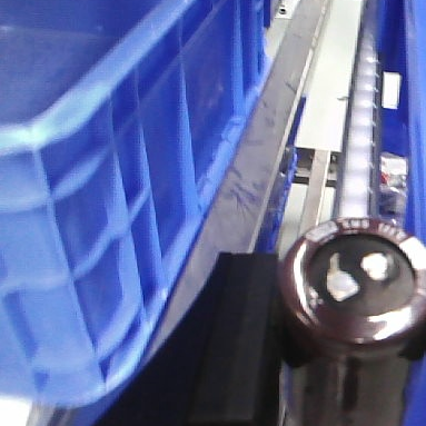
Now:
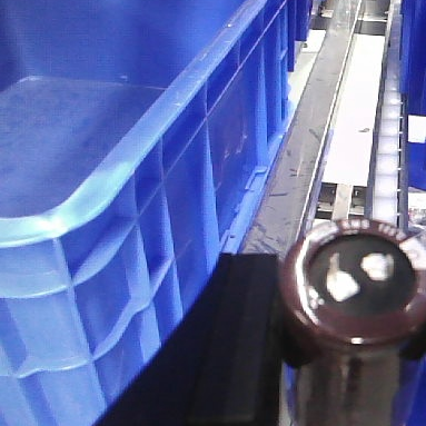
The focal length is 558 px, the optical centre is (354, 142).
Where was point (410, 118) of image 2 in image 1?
[386, 75]
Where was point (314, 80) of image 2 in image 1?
[290, 36]
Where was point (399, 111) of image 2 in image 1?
[375, 69]
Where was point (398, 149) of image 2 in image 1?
[373, 105]
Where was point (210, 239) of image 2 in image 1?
[186, 178]
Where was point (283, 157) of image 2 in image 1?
[259, 108]
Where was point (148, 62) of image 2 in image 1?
[123, 13]
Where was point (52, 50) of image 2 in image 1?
out of view
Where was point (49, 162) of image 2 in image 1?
[24, 110]
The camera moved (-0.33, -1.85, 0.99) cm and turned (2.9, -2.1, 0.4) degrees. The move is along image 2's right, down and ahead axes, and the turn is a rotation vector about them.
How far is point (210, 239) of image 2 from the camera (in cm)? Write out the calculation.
Same point in image 1: (186, 178)
Lens distortion: small
Corrected for the turn = (186, 178) rotated by (-2.9, 2.1, -0.4) degrees = (208, 207)
Shift in y = 207 - 239 = -32 px
Pixels from centre = 207 - 142 = 65 px
Depth = (focal length * move down - pixels from centre * move ahead) / shift = (558 * (-1.85) - 65 * 0.99) / (-32) = (-1032.3 - 64.35) / (-32) = -1096.65 / (-32) = 34.3 cm
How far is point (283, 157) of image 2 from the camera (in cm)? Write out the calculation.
Same point in image 1: (259, 108)
Lens distortion: small
Corrected for the turn = (259, 108) rotated by (-2.9, 2.1, -0.4) degrees = (280, 137)
Shift in y = 137 - 157 = -20 px
Pixels from centre = 137 - 142 = -5 px
Depth = (focal length * move down - pixels from centre * move ahead) / shift = (558 * (-1.85) - (-5) * 0.99) / (-20) = (-1032.3 - (-4.95)) / (-20) = -1027.35 / (-20) = 51.4 cm
